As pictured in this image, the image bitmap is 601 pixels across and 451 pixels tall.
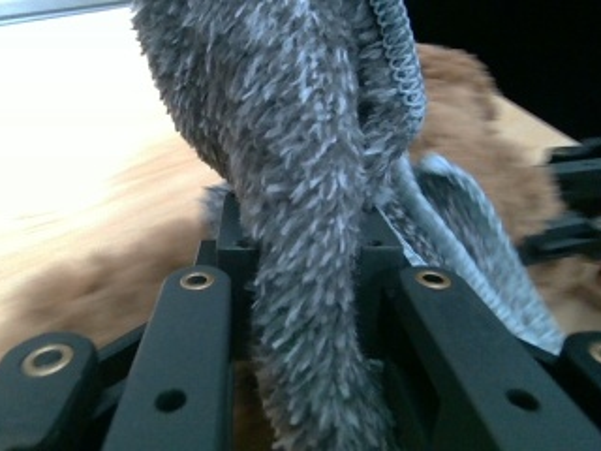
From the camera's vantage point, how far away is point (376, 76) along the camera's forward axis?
3.82 inches

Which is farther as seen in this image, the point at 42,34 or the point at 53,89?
the point at 42,34

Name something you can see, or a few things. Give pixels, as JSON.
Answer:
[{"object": "bear", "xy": [459, 104]}]

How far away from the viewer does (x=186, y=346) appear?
0.195 ft

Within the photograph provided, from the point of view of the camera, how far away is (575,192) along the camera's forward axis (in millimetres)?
237

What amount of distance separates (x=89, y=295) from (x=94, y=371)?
169 millimetres

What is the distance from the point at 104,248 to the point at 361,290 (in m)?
0.19

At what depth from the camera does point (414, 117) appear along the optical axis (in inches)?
3.98

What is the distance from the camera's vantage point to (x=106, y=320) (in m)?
0.20

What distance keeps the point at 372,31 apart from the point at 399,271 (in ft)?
0.18

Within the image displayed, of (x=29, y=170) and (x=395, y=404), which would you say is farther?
(x=29, y=170)

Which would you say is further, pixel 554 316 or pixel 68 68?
pixel 68 68

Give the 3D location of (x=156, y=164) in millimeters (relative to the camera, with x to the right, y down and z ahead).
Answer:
(-101, -43, 279)

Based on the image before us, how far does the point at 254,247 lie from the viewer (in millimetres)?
85

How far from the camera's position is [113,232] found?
0.24 meters

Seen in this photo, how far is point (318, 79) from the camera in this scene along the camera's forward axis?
0.270ft

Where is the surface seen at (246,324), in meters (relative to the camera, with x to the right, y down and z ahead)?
(-0.011, 0.020, 0.084)
